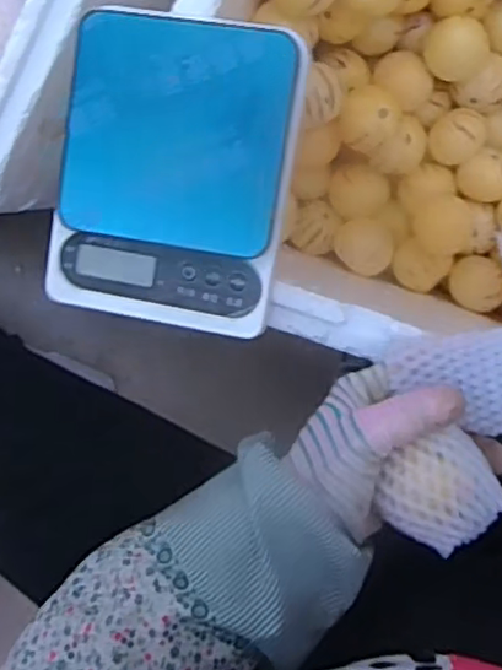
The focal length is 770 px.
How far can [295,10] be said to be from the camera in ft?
1.60

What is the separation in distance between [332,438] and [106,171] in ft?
0.62

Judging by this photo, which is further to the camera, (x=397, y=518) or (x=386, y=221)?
(x=386, y=221)

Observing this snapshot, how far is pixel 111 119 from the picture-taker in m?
0.42

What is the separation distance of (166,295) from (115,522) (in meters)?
0.14

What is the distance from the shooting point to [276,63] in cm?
40.0

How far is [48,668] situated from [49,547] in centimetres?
7.3

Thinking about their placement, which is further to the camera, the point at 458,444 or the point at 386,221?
the point at 386,221

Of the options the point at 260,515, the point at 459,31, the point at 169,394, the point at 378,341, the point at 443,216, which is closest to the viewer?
the point at 260,515

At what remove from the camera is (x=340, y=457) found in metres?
0.39

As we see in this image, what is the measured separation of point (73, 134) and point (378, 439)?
0.23 metres

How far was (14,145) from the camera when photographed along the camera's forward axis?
47.5 cm

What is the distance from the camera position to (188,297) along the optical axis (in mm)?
447

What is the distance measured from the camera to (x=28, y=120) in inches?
18.67

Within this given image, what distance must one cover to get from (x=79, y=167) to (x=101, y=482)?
0.621 ft

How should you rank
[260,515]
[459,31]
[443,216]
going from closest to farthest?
[260,515] < [459,31] < [443,216]

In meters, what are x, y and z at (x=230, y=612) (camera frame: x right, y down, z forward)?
(-0.011, 0.138, 0.393)

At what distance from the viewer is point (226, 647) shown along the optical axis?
406 mm

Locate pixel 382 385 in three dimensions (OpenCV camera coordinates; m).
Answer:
(0.071, 0.027, 0.424)

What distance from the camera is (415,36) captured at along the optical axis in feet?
1.85

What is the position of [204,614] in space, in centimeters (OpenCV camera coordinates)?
(-2.3, 13.7, 39.0)

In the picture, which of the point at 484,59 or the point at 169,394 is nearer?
the point at 484,59

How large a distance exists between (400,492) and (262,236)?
15.2 cm
